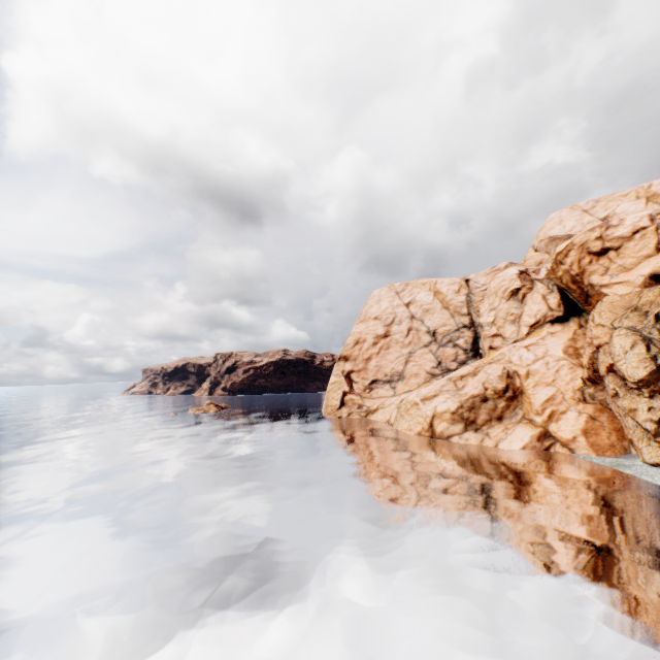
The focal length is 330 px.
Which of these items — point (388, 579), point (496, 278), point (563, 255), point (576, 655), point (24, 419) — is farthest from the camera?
point (24, 419)

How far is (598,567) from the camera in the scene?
13.6 metres

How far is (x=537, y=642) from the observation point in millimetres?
10117

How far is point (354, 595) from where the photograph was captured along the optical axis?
12.4 meters

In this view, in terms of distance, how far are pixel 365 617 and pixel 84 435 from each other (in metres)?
51.7

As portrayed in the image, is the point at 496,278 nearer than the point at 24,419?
Yes

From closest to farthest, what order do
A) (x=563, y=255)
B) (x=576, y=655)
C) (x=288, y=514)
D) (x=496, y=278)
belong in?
(x=576, y=655) → (x=288, y=514) → (x=563, y=255) → (x=496, y=278)

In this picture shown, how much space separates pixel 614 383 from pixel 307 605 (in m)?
29.3

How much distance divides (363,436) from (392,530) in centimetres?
2336

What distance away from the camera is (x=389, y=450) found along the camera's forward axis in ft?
111

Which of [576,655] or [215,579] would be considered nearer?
[576,655]

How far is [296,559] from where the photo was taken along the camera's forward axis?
588 inches

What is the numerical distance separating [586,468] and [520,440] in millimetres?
6863

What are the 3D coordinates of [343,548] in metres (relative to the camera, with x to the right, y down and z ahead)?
(0.66, 10.35, 15.66)

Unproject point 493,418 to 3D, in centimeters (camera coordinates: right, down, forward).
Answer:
(1800, 971, 3634)

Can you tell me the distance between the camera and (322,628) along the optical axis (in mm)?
10930

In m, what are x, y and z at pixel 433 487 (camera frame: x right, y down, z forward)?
(7.29, 11.06, 23.20)

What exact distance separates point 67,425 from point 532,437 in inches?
2805

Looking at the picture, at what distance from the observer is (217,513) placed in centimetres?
2014

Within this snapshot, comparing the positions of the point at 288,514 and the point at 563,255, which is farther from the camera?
the point at 563,255

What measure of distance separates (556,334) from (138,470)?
160 feet

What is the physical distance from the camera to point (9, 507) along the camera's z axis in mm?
22000

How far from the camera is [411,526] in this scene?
17625mm
